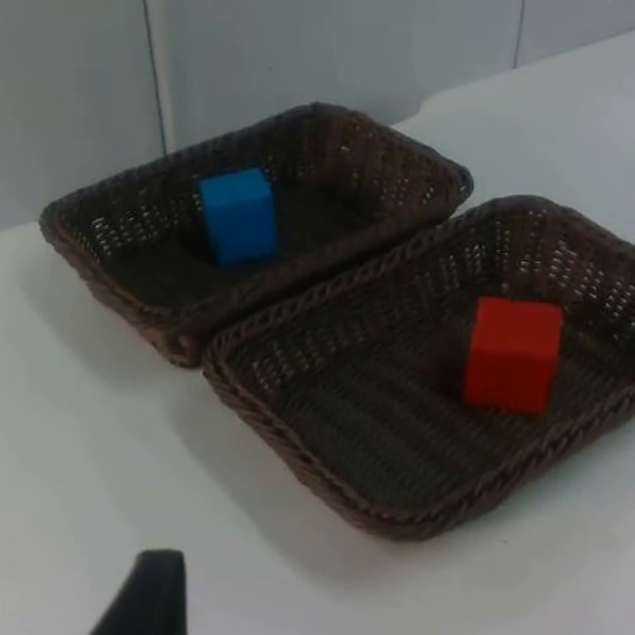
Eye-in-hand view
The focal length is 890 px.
**If something struck the red cube @ (516, 334) on its right as seen in the photo, would the red cube @ (516, 334) move toward the edge or the middle of the frame?
1) the edge
2) the middle**
2

**To slide the red cube @ (516, 334) away from the centre of the photo, which side of it should I push, left or right?
1) left
2) right**
1

**Trimming the picture strip by strip from its bottom, does the red cube @ (516, 334) survive longer than the blue cube @ (236, 199)?
1) yes
2) no**
2

